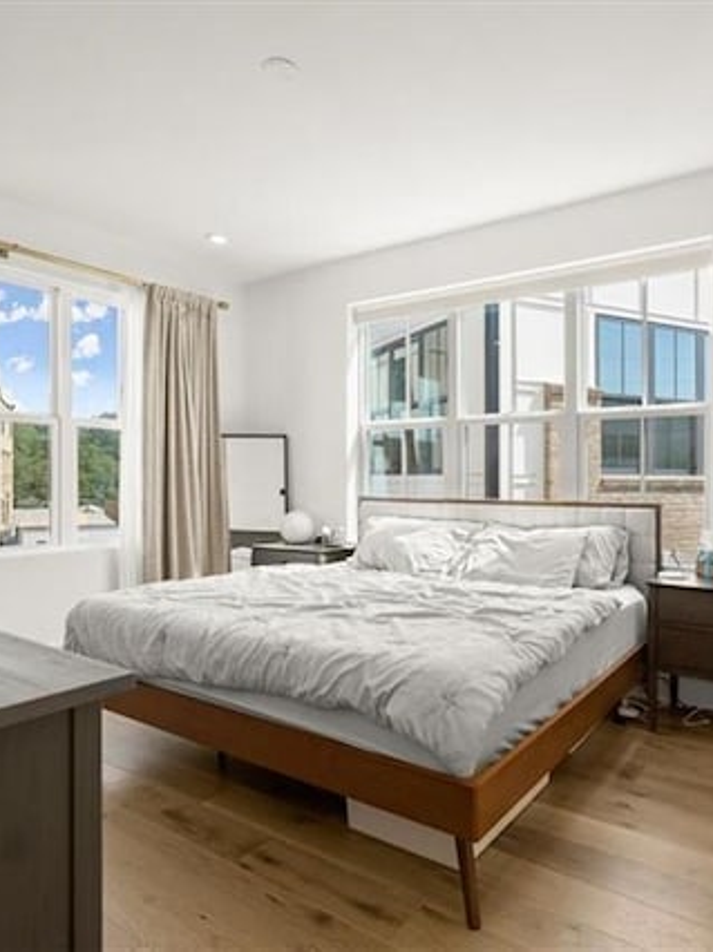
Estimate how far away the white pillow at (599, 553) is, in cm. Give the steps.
Edges: (603, 525), (603, 589)
Actual size ~ 31.9 cm
Size in pixels = 589 - 525 = 64 px
Focal length ~ 670 px
Distance = focal length * actual size / size in pixels = 670 * 31.9 / 64 = 334.0 cm
